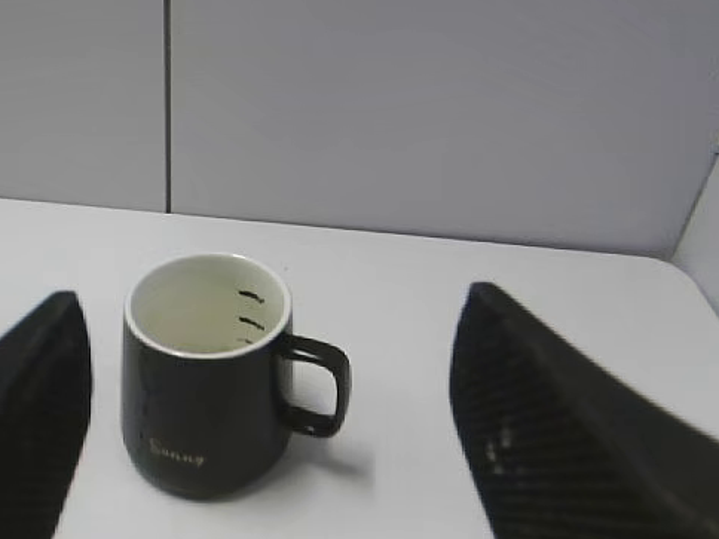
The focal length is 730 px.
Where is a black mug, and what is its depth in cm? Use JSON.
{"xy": [210, 379], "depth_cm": 31.8}
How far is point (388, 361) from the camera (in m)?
0.44
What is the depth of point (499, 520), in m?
0.10
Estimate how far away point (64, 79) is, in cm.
52.6
